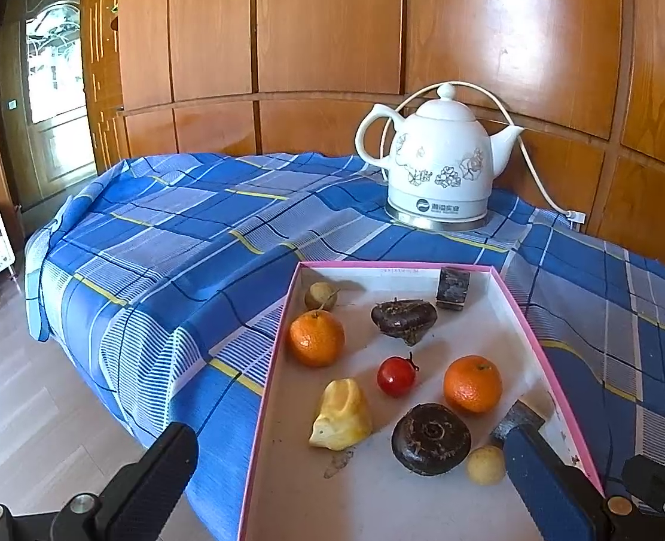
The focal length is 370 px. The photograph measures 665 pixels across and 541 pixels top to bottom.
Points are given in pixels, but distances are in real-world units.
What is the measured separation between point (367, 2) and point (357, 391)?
2.280 feet

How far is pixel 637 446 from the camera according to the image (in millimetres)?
176

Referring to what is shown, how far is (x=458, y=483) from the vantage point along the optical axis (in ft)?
0.574

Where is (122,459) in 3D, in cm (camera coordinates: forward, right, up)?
(71.3, -53.2, -44.7)

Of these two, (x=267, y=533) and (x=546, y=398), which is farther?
(x=546, y=398)

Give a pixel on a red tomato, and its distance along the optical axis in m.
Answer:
[396,376], 0.227 m

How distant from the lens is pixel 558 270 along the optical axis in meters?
0.384

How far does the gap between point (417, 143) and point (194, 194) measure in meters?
0.421

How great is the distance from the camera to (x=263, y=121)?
84.0 cm

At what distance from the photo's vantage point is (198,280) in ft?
1.208

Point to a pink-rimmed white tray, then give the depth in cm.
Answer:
(264, 415), 19.6 cm

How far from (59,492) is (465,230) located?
106.1 centimetres

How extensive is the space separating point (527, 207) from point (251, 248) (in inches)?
18.14

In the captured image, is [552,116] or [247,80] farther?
[247,80]

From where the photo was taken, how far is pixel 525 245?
438 mm

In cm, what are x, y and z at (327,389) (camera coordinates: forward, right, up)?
(22.4, -0.4, -7.5)

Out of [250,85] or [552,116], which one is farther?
[250,85]

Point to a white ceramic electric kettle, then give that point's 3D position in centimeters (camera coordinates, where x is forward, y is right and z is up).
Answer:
(440,163), at (43.6, 13.3, 13.7)

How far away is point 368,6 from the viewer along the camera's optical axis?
573 millimetres

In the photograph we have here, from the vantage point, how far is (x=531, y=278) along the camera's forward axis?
0.354 metres
